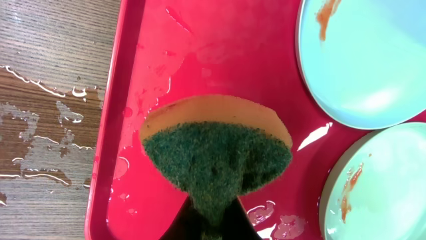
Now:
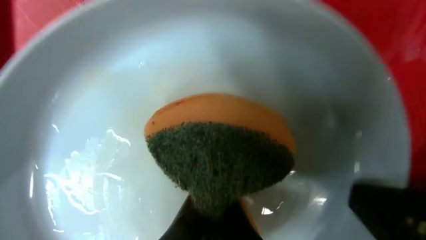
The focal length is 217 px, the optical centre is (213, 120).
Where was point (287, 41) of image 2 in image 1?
[263, 78]
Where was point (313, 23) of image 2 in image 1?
[276, 70]
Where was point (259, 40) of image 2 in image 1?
[250, 77]
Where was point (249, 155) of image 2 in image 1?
moved
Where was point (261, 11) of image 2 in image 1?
[251, 63]
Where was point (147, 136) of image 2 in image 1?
moved
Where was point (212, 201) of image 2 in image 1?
on the gripper
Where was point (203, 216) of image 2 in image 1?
on the gripper
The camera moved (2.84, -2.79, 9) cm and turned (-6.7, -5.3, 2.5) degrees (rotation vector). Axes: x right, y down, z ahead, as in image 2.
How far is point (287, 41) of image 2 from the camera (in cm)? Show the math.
In image 1: (263, 78)
Lens distortion: small
Without the rotation = (263, 78) rotated by (6.7, 5.3, -2.5) degrees = (284, 47)
Disparity in y = 47 - 41 = 6 px, too small to triangulate
Estimated depth: about 9.7 cm
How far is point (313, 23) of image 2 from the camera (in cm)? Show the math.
In image 1: (276, 70)
Lens distortion: small
Without the rotation = (276, 70) rotated by (6.7, 5.3, -2.5) degrees = (298, 37)
Disparity in x = 298 - 313 = -15 px
Pixels from centre = 298 - 213 = 85 px
Depth = (focal length * move right - pixels from centre * move ahead) / disparity = (217 * 2.84 - 85 * 9) / (-15) = (616.28 - 765) / (-15) = -148.72 / (-15) = 9.9 cm
